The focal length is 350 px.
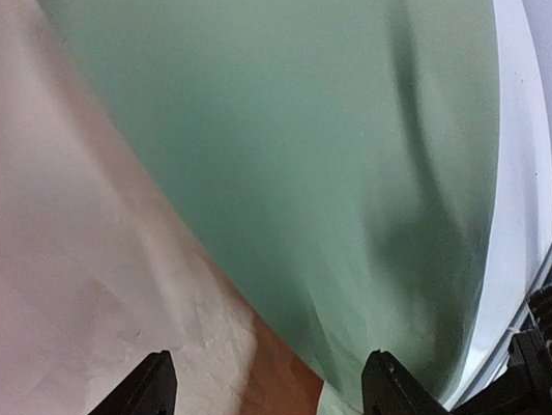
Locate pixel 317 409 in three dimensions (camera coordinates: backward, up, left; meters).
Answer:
(-0.179, -0.115, -0.024)

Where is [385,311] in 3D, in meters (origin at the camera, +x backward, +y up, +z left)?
(-0.204, -0.065, -0.067)

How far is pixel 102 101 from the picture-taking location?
0.11 meters

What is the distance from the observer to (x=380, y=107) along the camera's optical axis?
0.627ft

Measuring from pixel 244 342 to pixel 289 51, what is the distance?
133 millimetres

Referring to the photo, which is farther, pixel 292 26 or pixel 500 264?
pixel 500 264

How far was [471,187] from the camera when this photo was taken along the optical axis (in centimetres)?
26.8

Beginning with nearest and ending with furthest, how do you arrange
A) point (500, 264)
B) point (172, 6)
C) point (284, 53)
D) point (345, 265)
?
point (172, 6) < point (284, 53) < point (345, 265) < point (500, 264)

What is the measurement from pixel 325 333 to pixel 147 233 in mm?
106

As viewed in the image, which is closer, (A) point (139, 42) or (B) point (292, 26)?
(A) point (139, 42)

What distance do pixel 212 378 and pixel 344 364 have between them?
0.08 m

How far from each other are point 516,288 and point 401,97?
33.2cm

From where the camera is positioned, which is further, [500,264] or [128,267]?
[500,264]

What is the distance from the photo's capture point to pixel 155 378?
8.0 cm

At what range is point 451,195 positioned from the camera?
9.65 inches

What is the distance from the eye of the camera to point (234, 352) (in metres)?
0.15

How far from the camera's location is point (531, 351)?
14.8 cm

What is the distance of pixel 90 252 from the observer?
0.11m

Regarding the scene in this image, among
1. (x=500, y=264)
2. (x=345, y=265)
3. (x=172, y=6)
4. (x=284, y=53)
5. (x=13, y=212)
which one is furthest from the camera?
(x=500, y=264)

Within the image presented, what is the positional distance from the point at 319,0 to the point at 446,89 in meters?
0.14

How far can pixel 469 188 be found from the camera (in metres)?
0.27

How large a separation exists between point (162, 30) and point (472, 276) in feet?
0.99

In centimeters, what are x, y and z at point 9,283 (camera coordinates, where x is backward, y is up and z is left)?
(-9.5, -2.7, 9.1)
